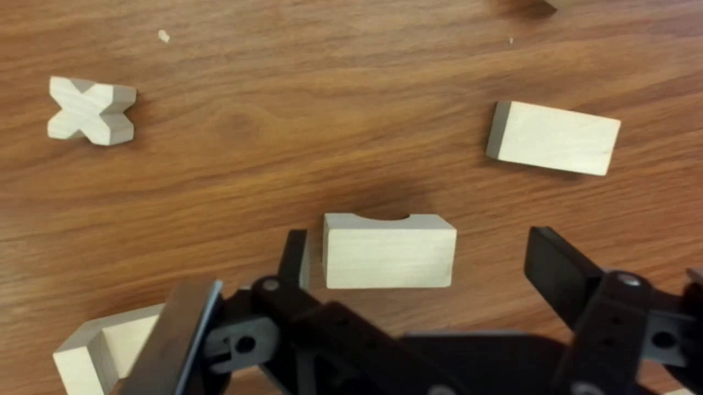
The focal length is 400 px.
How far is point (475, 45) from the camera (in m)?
0.208
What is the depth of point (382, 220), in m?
0.207
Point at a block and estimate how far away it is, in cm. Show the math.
Pixel: (547, 137)
Edge pixels: (491, 128), (613, 149)
Size in pixels = sqrt((613 - 491)**2 + (149 - 128)**2) = 124 px
Actual size ~ 6.3 cm
Depth = focal length * actual size / size in pixels = 400 * 6.3 / 124 = 20.3 cm
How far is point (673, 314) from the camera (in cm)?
11.0
